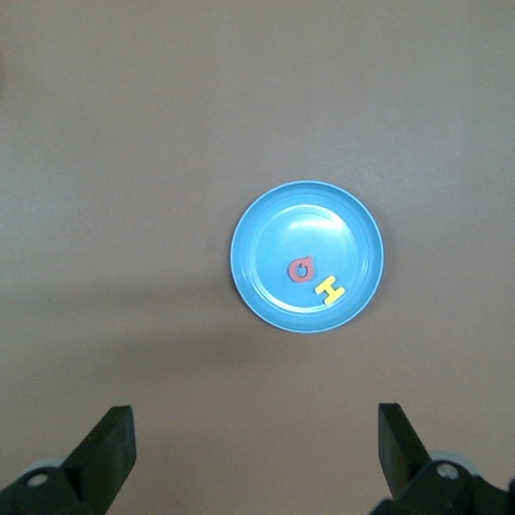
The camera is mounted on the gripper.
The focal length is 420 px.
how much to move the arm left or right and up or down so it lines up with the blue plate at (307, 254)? Right: 4.5 cm, up: 2.0 cm
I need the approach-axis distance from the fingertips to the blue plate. ~39.3 cm
